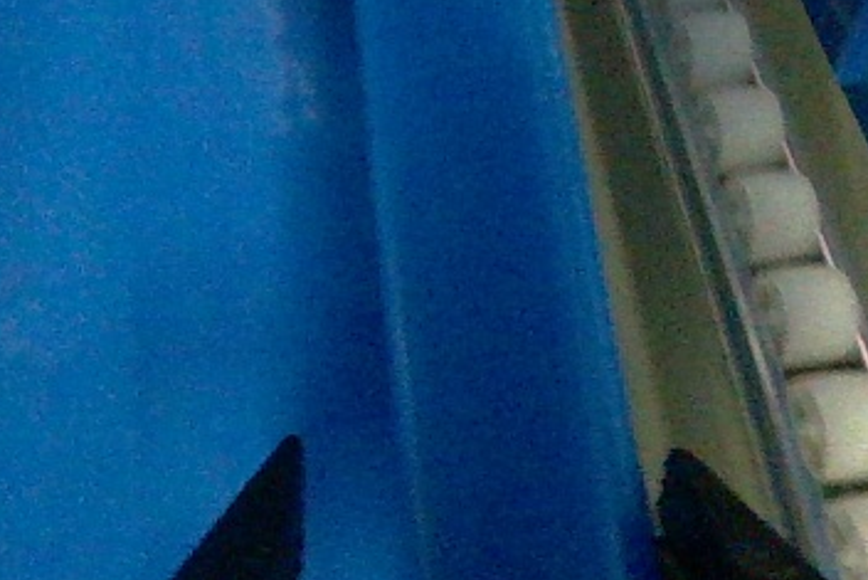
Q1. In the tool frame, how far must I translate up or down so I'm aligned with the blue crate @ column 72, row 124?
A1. 3.6 centimetres down

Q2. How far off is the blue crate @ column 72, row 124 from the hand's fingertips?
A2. 19.0 centimetres

